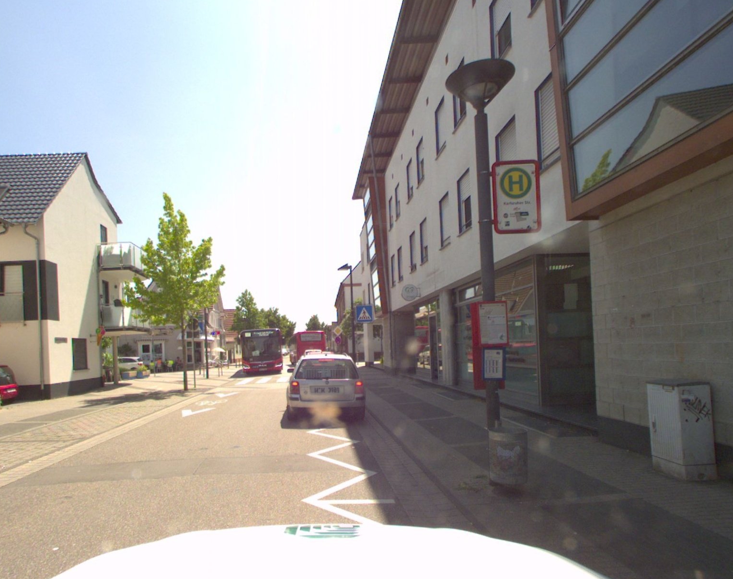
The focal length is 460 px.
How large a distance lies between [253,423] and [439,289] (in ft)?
26.4

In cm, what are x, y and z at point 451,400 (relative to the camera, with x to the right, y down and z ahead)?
(210, 285, 1199)

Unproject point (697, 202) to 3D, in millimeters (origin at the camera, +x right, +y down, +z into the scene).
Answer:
(3378, -844, 5401)

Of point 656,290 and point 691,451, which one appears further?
point 656,290

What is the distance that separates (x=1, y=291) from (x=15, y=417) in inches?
304

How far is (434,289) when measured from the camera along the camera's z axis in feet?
51.4

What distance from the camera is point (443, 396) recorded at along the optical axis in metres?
12.8

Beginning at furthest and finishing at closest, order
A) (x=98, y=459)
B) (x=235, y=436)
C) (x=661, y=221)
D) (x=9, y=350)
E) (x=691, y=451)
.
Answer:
(x=9, y=350), (x=235, y=436), (x=98, y=459), (x=661, y=221), (x=691, y=451)

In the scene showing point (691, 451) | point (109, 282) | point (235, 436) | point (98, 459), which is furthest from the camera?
point (109, 282)

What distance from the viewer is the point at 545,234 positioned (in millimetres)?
8482

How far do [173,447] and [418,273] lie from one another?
12.1 metres

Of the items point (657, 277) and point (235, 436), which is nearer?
point (657, 277)

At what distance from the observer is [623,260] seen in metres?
6.48

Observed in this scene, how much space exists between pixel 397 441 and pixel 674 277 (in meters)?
4.24

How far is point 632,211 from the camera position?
6.35m

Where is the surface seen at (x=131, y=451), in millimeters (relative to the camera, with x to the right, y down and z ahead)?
(-3857, 2602, 6937)

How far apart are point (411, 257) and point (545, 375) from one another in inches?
397

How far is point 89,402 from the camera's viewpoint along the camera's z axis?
15346 mm

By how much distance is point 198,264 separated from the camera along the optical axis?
1927 centimetres

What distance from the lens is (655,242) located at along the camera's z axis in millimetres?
5943

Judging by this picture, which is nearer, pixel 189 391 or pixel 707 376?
pixel 707 376

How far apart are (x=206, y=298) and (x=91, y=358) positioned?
601cm

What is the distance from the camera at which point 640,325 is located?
20.1 ft
